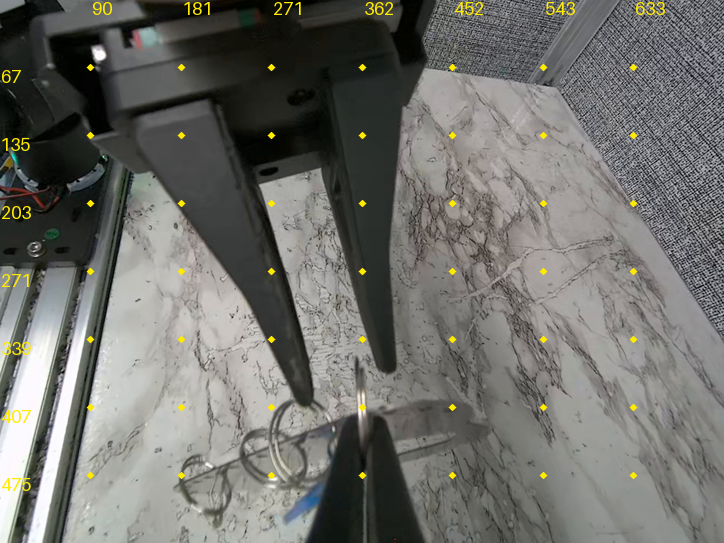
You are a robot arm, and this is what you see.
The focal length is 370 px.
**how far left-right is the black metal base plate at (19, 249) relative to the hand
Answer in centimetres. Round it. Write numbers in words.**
Twenty-nine centimetres left.

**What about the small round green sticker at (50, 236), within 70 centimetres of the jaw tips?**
Yep.

